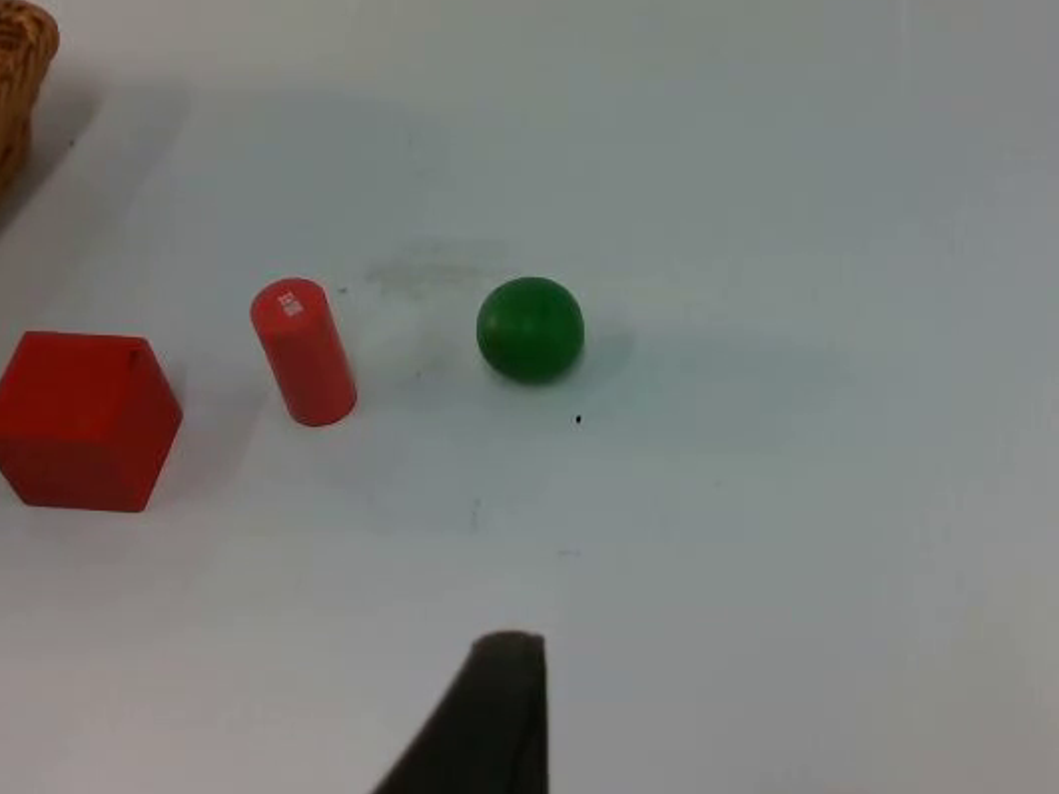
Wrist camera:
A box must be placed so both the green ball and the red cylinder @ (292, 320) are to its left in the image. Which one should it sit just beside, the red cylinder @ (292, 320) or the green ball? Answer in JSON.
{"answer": "the green ball"}
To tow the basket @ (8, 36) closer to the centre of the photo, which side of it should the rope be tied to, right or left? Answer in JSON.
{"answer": "right"}
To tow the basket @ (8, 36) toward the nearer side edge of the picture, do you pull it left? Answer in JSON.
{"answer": "yes"}
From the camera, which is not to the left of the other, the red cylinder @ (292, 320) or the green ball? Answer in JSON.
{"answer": "the green ball"}
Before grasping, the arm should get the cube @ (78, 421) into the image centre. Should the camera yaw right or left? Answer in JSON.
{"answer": "left"}
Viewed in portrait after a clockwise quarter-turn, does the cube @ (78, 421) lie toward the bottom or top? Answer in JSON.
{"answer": "top"}
